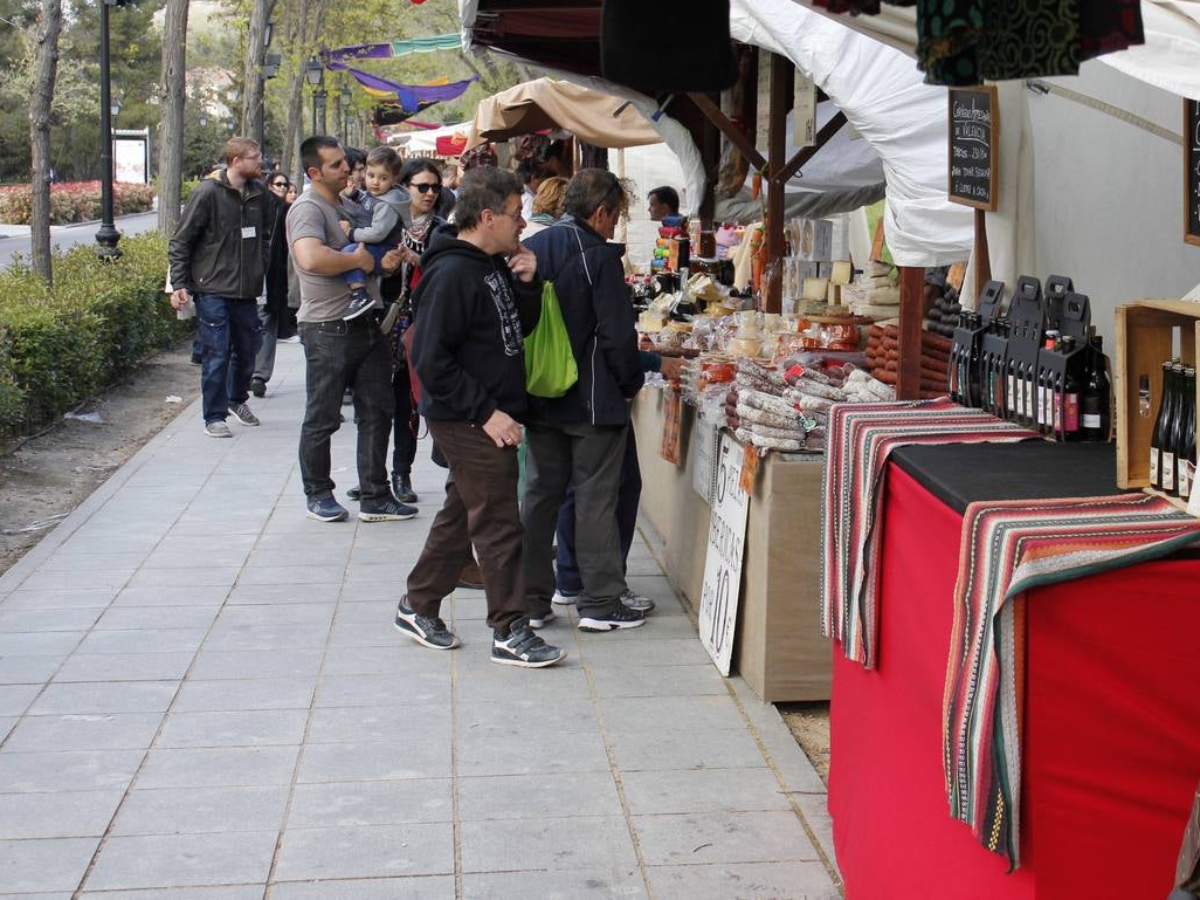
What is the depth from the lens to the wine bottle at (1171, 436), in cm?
343.4
